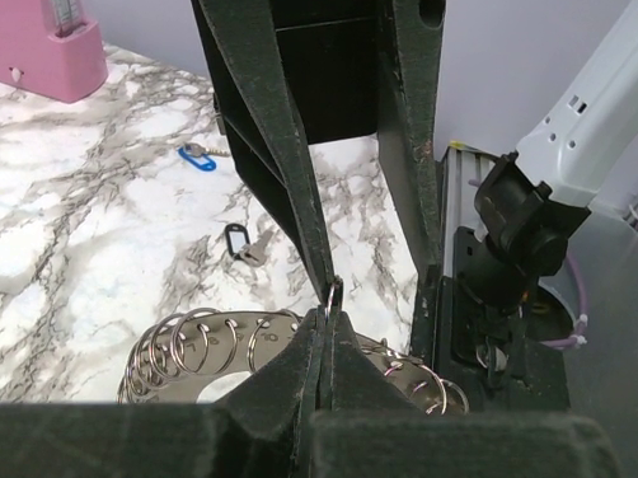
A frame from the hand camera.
Prompt: Does the spot at (601, 290) appear deeper in the image than the spot at (392, 401)? Format: JSON
Response: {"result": true}

Prompt: What is the depth value of the spot at (552, 212), in inches? Format: JSON
Response: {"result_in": 15}

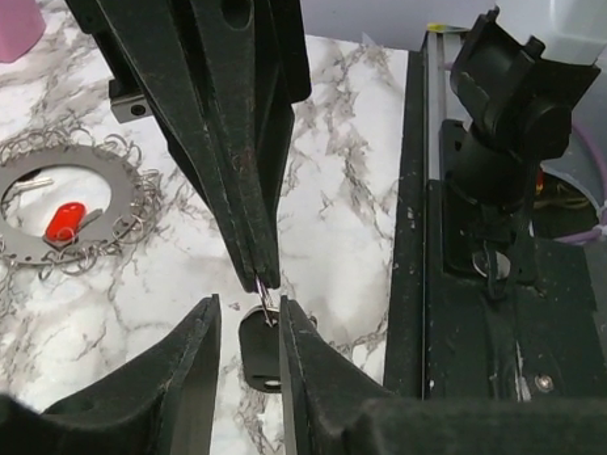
Prompt: Does the spot at (375, 391) appear deeper in the image than the spot at (240, 197)? Format: JSON
Response: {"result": false}

Prompt: What is the depth value of the spot at (55, 43), in inches? Format: JSON
Response: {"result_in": 23}

